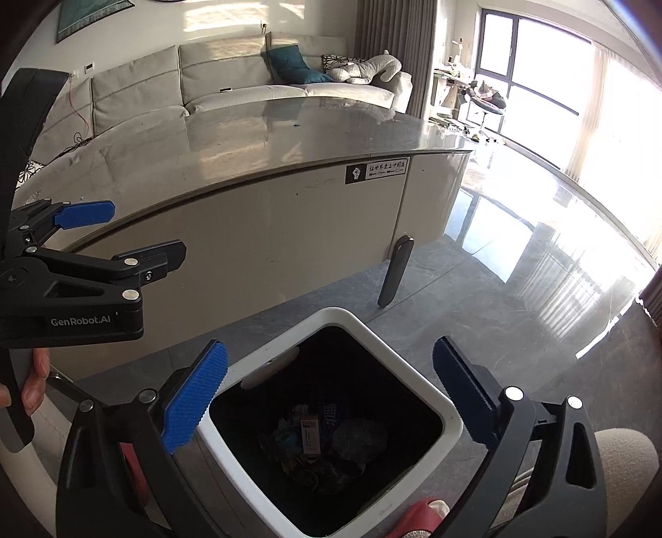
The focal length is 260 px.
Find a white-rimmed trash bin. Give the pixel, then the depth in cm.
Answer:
[372, 335], 26.2 cm

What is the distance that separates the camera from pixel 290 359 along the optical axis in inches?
10.77

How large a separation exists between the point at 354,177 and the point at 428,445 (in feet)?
1.131

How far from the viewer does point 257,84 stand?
59.78 inches

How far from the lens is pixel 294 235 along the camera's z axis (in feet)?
1.158

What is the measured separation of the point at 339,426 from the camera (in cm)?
35.3

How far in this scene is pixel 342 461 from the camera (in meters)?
0.324

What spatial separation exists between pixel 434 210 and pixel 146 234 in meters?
0.510

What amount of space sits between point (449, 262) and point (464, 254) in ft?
0.336

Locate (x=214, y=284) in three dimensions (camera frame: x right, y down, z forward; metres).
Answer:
(-0.162, 0.017, 0.329)

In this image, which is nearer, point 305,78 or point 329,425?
point 329,425

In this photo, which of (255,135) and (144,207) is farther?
(255,135)

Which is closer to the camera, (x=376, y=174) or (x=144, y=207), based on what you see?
(x=144, y=207)

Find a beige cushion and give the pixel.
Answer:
(629, 451)

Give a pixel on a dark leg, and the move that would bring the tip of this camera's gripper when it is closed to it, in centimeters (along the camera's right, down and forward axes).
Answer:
(394, 269), offset (14.2, -4.2, 42.6)

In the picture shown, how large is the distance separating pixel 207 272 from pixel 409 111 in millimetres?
2331

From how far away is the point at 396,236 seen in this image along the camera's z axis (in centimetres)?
49.0

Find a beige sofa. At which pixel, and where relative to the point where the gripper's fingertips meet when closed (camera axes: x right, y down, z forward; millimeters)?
(215, 70), offset (-864, -1553, 1179)

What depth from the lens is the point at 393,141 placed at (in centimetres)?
38.0

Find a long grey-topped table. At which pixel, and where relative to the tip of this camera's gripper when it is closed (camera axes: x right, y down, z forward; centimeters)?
(289, 132), offset (-7.2, -27.5, 25.6)

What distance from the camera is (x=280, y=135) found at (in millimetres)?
372

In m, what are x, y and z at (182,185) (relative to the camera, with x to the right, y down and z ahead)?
(-0.170, -0.099, 0.243)
